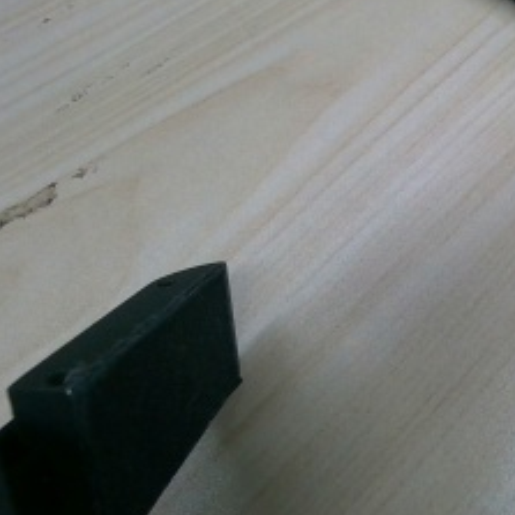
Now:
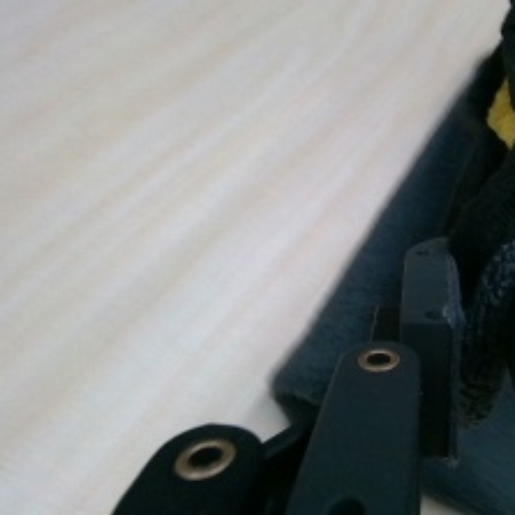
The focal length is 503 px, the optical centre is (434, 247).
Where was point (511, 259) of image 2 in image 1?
moved
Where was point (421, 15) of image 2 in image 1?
out of view
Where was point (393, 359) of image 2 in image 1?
on the gripper
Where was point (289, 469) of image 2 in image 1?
on the gripper
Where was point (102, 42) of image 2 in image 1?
out of view
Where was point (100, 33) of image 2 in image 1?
out of view
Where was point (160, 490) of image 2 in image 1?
on the gripper
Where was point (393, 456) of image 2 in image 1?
on the gripper
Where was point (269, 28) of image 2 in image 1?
out of view
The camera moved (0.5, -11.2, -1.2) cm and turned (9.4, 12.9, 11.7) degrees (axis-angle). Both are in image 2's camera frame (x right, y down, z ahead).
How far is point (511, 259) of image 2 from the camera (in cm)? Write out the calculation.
Match in image 1: it moved, so can't triangulate
Depth ~ 9.7 cm
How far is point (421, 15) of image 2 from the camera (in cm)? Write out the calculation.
Match in image 1: out of view, so can't triangulate
Depth ~ 33.3 cm
